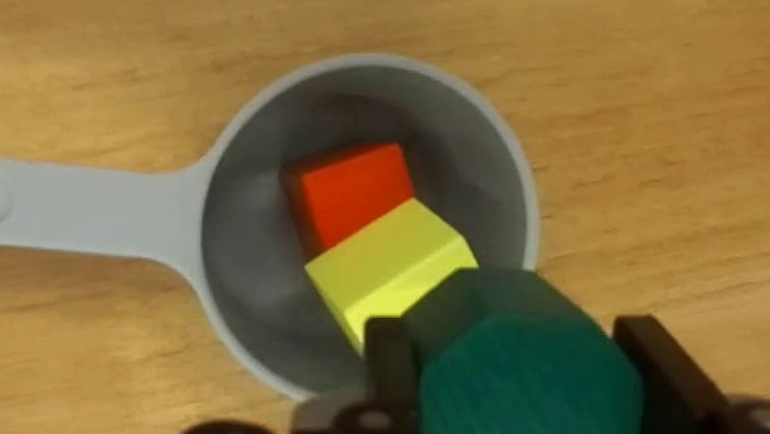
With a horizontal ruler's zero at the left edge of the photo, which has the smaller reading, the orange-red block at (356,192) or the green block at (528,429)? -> the orange-red block
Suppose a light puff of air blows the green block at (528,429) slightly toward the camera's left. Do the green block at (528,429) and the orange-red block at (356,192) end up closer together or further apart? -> closer together
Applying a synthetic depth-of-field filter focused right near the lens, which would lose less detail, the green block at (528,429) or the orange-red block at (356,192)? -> the green block
